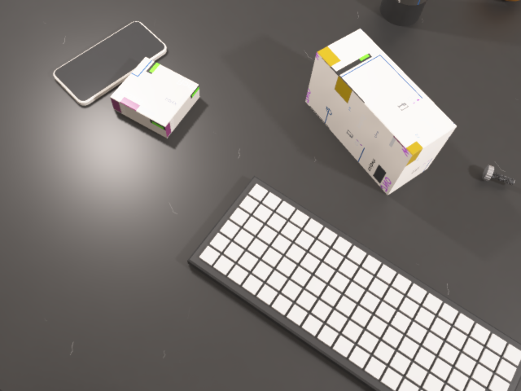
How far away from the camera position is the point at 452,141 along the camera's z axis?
706 mm

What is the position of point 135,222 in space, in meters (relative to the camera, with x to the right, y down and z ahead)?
(-0.143, 0.031, 0.628)

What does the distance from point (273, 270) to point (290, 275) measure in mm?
19

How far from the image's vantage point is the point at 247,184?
659 millimetres

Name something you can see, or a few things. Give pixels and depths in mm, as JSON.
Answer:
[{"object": "box", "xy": [376, 111], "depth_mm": 599}, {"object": "bolt", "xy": [491, 173], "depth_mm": 667}]

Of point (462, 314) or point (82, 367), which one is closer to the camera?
point (82, 367)

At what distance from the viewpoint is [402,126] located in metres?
0.59

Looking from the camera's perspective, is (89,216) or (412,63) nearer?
(89,216)

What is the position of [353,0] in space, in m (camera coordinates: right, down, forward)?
(0.137, -0.286, 0.804)

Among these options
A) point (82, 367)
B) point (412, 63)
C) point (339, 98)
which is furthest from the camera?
point (412, 63)

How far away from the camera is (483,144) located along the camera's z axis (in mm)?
706

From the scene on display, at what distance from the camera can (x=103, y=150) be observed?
667 mm

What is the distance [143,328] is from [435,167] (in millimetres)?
400

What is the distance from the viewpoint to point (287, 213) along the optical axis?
0.63 meters

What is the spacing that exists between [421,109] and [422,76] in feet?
0.54

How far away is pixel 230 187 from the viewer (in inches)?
25.82

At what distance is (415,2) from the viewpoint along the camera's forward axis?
74.8cm

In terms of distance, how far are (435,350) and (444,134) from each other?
22.9 cm
